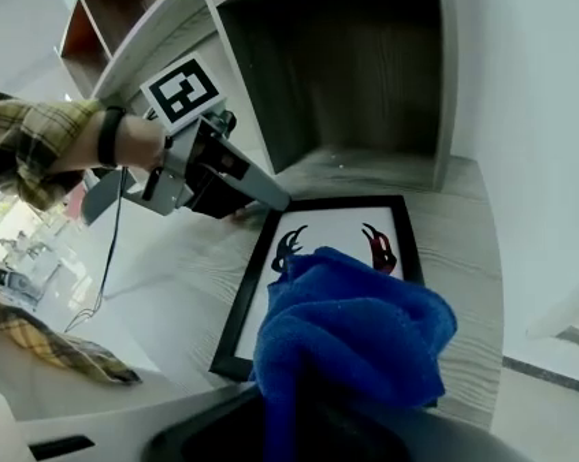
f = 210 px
(1) Pick the nearer of pixel (178, 260) and pixel (181, 200).
Solution: pixel (181, 200)
(2) How far are pixel (181, 200) and pixel (305, 189) from each other? Round it.
Solution: 17 cm
(3) I want to know how far pixel (305, 189) is from the camera. Round it.
Solution: 30 cm
(4) So how far away from us is pixel (151, 328) in this picture? Round it.
Solution: 18 cm
(5) How far away does pixel (334, 246) sit from the point where this was shot? Round it.
Solution: 20 cm
(6) Need to know if pixel (466, 265) is further from the camera than pixel (418, 115). Yes or no?
Solution: no
